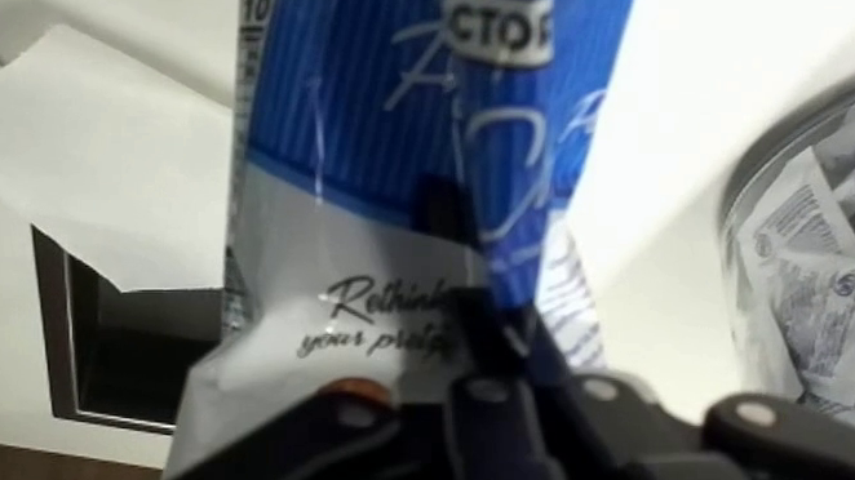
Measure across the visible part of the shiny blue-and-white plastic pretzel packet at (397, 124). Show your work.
True size ≈ 5.7 cm
Edges: (235, 104), (588, 148)
Apparent size = √((588 - 235)² + (148 - 104)²) = 356 px
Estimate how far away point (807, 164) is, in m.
0.36
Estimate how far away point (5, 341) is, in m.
0.62
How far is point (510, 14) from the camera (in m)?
0.12
